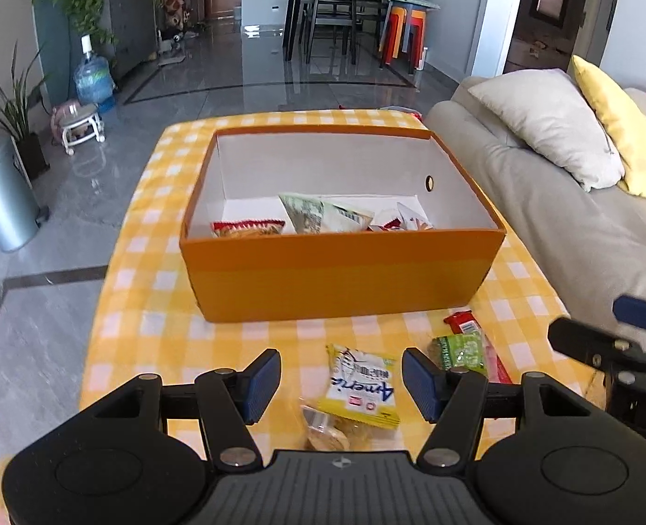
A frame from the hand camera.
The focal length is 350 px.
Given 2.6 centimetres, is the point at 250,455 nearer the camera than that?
No.

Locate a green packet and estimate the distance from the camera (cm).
461,351, 29 centimetres

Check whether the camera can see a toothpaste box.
No.

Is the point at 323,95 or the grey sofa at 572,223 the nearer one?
That would be the grey sofa at 572,223.

